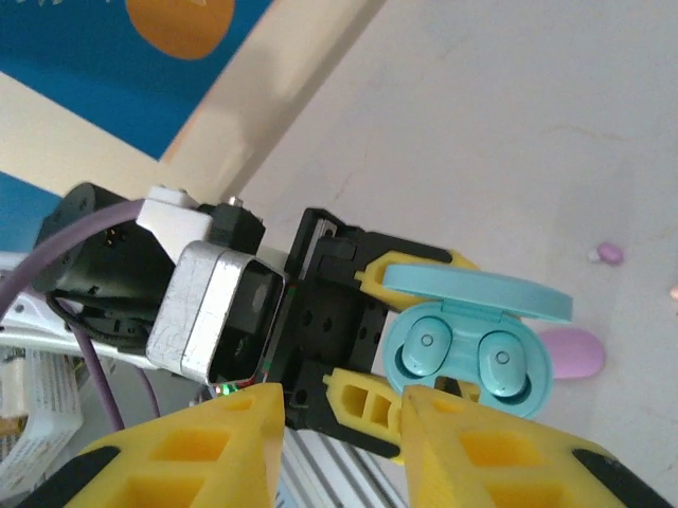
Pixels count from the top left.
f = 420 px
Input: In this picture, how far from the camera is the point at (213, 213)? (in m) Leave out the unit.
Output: 0.143
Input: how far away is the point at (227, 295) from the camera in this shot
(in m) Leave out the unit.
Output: 0.124
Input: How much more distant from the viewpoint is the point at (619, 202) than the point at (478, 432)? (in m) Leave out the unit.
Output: 0.325
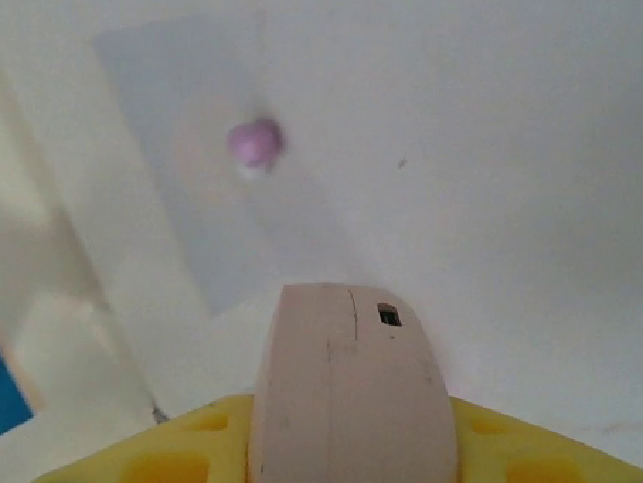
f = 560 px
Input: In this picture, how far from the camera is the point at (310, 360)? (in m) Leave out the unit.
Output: 0.074
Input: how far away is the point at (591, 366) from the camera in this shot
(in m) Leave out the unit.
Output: 0.131
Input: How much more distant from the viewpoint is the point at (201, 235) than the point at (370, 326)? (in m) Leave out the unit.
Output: 0.234
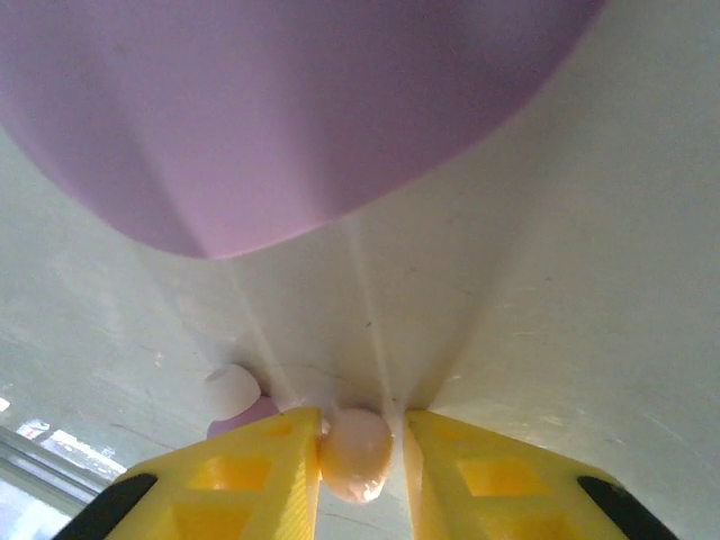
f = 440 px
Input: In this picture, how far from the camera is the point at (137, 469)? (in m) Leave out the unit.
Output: 0.066
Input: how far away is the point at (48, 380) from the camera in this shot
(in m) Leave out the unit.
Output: 0.149
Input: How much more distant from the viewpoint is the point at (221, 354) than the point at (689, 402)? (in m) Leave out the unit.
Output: 0.037
